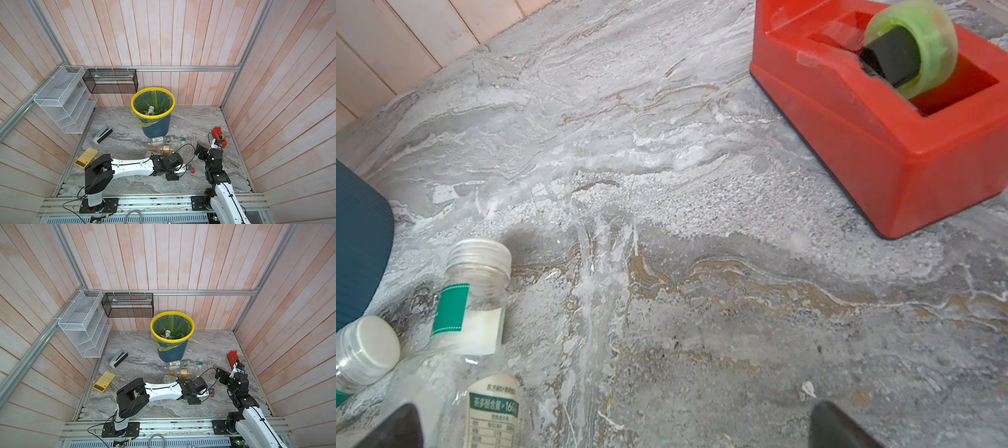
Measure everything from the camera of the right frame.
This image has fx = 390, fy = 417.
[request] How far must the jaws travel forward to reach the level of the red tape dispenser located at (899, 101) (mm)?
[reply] Depth-wise, along the approach, the red tape dispenser located at (899, 101) lies in front of the fingers by 101 mm.
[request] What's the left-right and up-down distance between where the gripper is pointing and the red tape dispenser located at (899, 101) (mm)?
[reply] To line the gripper up with the red tape dispenser located at (899, 101), it should move 122 mm right and 49 mm up.
